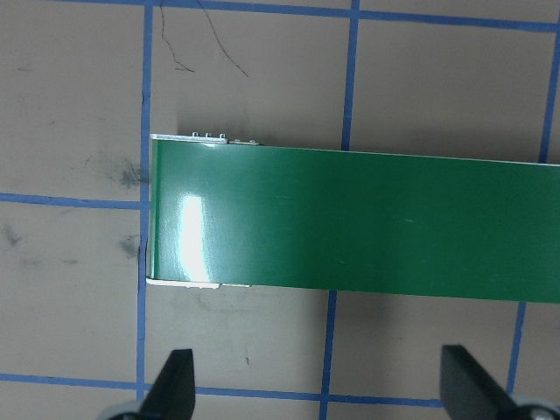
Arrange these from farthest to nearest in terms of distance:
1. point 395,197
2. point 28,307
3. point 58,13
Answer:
point 28,307 → point 58,13 → point 395,197

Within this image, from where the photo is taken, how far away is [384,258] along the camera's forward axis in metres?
0.436

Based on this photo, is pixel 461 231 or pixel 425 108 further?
pixel 425 108

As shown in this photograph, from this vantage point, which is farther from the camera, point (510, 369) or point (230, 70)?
point (510, 369)

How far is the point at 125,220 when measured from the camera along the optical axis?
50.3cm

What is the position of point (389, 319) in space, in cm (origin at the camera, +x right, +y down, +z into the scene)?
(13.5, 14.1, 51.6)

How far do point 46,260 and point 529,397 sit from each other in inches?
25.52

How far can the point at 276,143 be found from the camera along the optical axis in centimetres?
49.1

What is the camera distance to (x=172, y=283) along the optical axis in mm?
439

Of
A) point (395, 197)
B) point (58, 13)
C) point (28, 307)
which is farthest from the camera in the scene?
point (28, 307)

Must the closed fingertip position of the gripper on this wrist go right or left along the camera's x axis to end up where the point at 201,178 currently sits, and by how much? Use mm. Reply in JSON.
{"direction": "left", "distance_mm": 99}

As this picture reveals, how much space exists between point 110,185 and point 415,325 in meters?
0.421

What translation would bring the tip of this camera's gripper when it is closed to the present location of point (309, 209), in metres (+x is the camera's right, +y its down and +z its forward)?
(0.015, -0.058, 0.271)

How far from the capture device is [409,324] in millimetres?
517

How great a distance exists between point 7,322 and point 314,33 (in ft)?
1.736

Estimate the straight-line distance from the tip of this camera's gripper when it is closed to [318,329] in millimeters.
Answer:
372

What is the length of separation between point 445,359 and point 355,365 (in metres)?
0.413

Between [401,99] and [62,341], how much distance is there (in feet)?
1.720

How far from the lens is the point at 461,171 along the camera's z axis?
1.397 ft

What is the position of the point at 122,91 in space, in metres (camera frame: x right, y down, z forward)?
(-0.193, -0.141, 0.485)

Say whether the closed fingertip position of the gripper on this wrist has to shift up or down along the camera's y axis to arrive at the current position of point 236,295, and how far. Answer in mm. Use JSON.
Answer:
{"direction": "down", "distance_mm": 51}

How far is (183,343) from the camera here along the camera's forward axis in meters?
0.521

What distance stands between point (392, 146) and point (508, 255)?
177 mm

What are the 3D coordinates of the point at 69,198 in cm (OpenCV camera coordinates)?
(-26.5, -1.4, 50.0)

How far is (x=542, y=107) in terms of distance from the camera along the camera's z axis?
485 millimetres

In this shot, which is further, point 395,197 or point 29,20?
point 29,20

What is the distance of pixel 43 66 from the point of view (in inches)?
18.97
